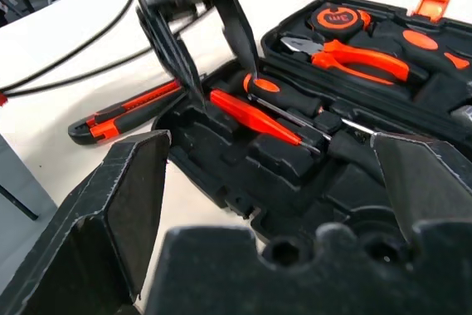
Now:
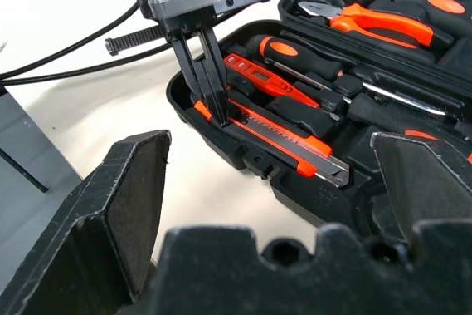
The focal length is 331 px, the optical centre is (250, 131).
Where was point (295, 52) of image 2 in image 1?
[277, 89]
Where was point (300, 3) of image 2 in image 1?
[283, 39]
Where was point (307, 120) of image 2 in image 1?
[288, 158]
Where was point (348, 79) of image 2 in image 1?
[328, 115]
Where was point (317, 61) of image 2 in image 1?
[298, 97]
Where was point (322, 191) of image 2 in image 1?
[301, 232]
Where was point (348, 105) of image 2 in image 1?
[328, 142]
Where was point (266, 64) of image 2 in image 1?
[249, 100]
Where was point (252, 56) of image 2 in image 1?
[236, 92]
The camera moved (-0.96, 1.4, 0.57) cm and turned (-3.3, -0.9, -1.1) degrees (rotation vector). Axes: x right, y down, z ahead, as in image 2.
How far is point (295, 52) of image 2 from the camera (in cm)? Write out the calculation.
Match in image 1: (277, 89)
Lens distortion: small
Corrected for the turn = (277, 89) rotated by (3.3, 0.9, 1.1) degrees = (284, 70)
Disparity in y = 70 - 52 = 18 px
Pixels from centre = 70 - 131 = -61 px
Depth = (focal length · move down - pixels from centre · move ahead) / disparity = (331 · 1.4 - (-61) · 0.57) / 18 = (463.4 - (-34.77)) / 18 = 498.17 / 18 = 27.7 cm
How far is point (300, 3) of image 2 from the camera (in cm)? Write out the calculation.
Match in image 1: (283, 39)
Lens distortion: small
Corrected for the turn = (283, 39) rotated by (3.3, 0.9, 1.1) degrees = (291, 19)
Disparity in y = 19 - 3 = 16 px
Pixels from centre = 19 - 131 = -112 px
Depth = (focal length · move down - pixels from centre · move ahead) / disparity = (331 · 1.4 - (-112) · 0.57) / 16 = (463.4 - (-63.84)) / 16 = 527.24 / 16 = 33.0 cm
